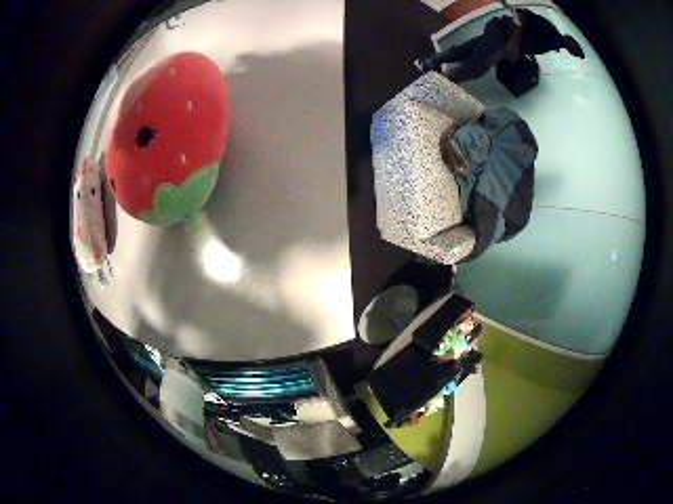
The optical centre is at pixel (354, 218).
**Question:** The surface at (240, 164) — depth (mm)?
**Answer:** 121 millimetres.

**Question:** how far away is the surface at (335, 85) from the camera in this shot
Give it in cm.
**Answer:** 14.9 centimetres.

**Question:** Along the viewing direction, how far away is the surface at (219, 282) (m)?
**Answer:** 0.118 metres.

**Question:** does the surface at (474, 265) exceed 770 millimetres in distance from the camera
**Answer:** Yes.

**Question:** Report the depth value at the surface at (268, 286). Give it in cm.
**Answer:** 14.1 centimetres.

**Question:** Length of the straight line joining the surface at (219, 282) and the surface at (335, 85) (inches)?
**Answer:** 9.8 inches.

